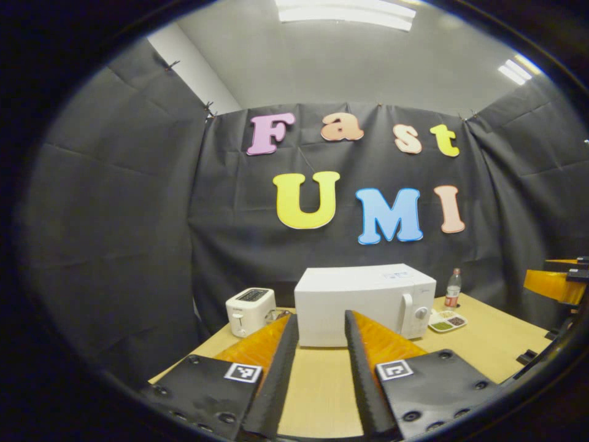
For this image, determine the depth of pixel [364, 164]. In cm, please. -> 101.0 centimeters
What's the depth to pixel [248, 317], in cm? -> 60.4 centimeters
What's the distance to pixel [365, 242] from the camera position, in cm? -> 95.0 centimeters
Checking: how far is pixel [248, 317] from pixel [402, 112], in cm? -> 162.1 centimeters
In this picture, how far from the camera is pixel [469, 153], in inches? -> 36.0 inches
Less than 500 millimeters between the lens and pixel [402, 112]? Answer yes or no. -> no
